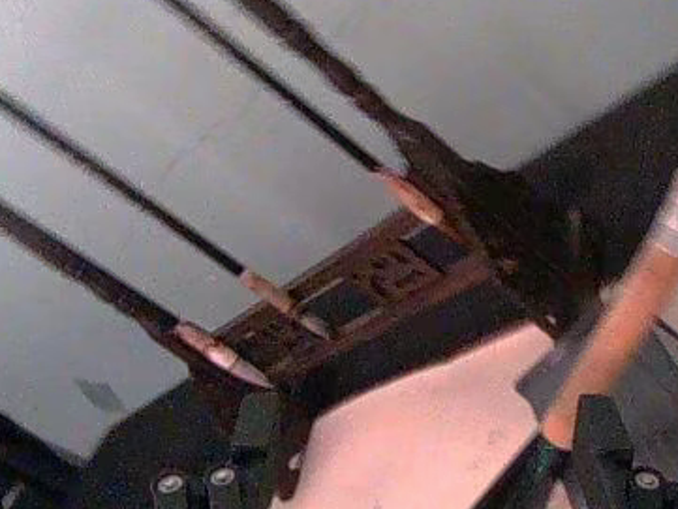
camera-to-spot at pixel [27, 239] distance (mm): 448
the spot at pixel [504, 479] camera range (mm): 271
range to the spot at pixel [393, 220] (mm): 367
